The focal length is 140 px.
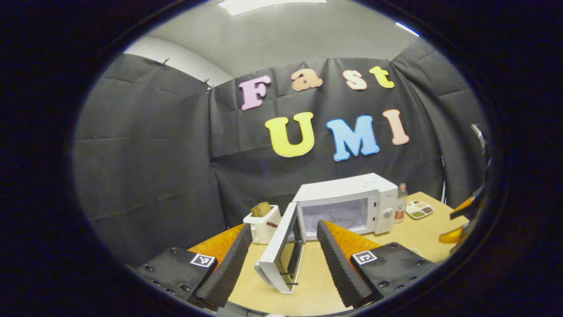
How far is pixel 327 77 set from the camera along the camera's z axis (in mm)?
935

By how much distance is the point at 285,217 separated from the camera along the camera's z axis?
1.430 feet

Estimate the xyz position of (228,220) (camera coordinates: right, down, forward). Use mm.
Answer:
(-443, 572, 1034)

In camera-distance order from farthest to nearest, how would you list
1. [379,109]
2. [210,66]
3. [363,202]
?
[210,66] → [379,109] → [363,202]

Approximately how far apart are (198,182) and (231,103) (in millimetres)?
793

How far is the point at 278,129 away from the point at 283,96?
336 millimetres

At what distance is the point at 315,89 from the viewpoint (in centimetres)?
95.9

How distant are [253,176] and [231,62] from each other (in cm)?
255.0

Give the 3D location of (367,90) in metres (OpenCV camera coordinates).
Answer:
(0.722, -0.667, 0.852)

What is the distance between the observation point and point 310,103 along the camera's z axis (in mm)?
968

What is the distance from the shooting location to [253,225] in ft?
1.95

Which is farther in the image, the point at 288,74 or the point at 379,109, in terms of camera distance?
the point at 288,74

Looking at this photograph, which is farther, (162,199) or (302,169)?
(302,169)

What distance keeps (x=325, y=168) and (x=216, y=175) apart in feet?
2.69

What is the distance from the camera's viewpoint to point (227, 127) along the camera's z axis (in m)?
1.05

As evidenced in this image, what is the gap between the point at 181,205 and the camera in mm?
688

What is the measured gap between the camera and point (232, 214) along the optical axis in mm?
1030

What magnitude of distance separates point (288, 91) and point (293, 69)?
0.31m

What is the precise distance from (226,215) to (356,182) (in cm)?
101.4

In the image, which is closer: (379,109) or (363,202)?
(363,202)

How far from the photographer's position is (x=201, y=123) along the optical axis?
976 millimetres

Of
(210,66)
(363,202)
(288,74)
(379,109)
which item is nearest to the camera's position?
(363,202)

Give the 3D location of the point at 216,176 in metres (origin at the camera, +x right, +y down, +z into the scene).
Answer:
(-0.502, 0.135, 1.021)
